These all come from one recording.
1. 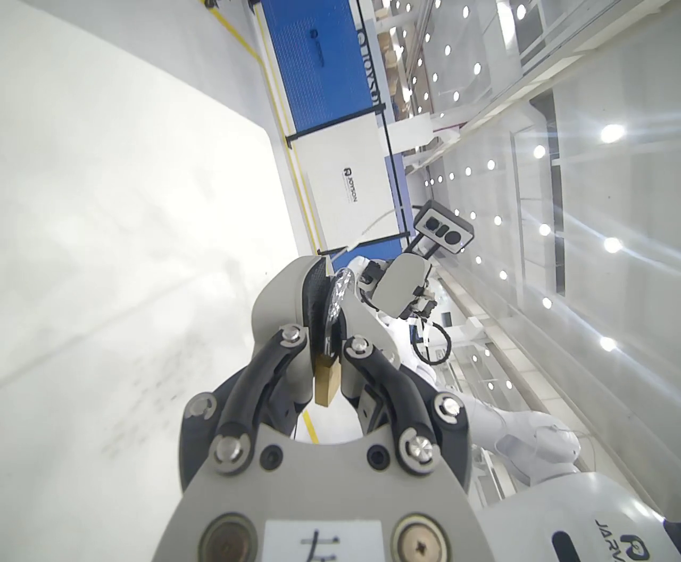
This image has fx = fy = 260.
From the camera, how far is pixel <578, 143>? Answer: 5.71 meters
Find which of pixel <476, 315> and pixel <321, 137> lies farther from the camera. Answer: pixel <476, 315>
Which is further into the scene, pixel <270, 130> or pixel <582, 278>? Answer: pixel <582, 278>
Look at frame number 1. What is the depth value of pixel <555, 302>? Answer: 6.48 meters
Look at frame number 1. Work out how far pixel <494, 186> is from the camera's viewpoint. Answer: 7.77 meters
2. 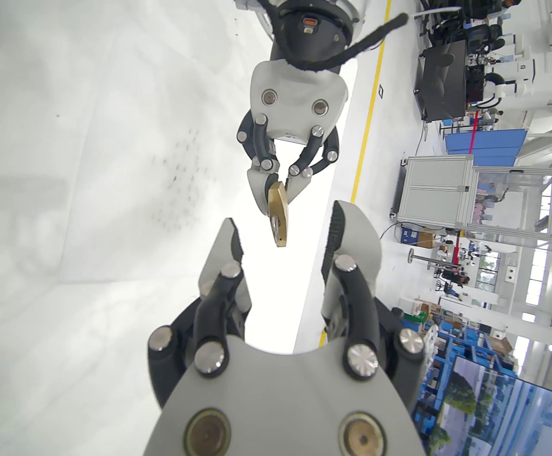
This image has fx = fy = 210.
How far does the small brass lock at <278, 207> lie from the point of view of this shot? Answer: 0.16 meters
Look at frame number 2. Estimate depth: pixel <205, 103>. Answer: 0.30 meters
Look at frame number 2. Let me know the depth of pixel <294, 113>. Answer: 0.15 meters
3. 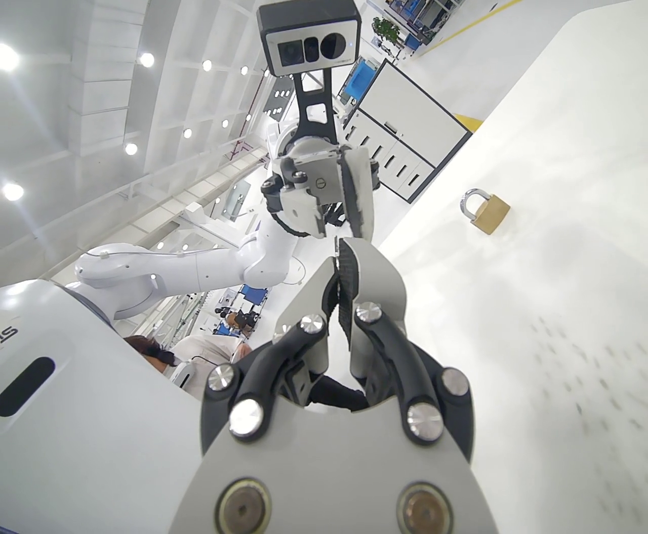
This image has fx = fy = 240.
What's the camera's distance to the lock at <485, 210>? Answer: 0.31 meters
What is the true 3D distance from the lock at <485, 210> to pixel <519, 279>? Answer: 0.10 meters
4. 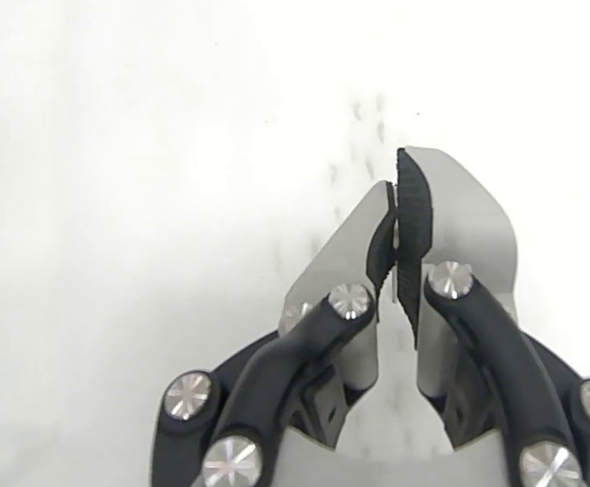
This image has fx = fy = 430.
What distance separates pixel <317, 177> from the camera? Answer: 0.16 meters
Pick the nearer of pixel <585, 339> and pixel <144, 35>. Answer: pixel <585, 339>
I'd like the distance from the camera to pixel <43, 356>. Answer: 0.16 meters
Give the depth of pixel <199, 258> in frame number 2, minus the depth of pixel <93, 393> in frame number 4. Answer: 0.17 meters
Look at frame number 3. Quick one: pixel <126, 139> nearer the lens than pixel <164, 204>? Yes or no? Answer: yes
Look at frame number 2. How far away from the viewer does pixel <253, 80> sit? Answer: 0.15 meters
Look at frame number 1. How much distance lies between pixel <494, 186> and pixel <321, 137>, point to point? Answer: 7.34 meters
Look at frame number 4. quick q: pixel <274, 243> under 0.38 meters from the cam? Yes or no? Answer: yes
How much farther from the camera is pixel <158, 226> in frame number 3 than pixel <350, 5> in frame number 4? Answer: 4.50 meters
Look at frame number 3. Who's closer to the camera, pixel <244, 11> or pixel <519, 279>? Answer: pixel <519, 279>
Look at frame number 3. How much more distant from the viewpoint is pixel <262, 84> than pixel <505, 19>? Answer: 3.22 meters
